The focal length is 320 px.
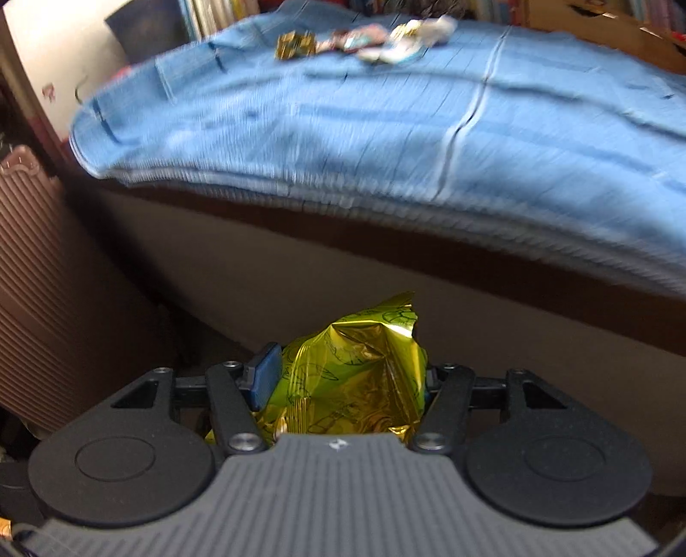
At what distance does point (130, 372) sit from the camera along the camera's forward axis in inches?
27.03

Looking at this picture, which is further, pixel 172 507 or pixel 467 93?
pixel 467 93

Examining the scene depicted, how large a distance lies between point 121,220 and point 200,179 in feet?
1.73

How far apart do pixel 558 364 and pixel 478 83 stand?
0.21m

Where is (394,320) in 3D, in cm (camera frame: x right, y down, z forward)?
(2.0, 1.7, 11.4)

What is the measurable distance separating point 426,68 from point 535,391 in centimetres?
23.9

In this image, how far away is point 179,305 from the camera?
90.1 cm

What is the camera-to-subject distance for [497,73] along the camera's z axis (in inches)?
7.52

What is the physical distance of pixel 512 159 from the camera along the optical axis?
0.368ft

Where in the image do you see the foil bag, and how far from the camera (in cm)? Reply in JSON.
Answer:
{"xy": [355, 372], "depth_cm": 11.1}

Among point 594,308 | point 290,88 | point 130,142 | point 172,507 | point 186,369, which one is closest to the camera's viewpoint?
point 172,507

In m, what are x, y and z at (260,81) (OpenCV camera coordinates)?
(-0.080, -0.194, 0.274)

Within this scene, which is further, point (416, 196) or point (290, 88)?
point (290, 88)

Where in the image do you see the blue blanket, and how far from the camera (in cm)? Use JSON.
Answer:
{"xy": [386, 128], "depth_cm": 15.0}

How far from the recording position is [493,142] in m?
0.12

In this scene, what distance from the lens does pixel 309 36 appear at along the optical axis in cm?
31.4

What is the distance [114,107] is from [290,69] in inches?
9.17

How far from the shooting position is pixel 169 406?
0.07 m

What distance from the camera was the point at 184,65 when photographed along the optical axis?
0.35m
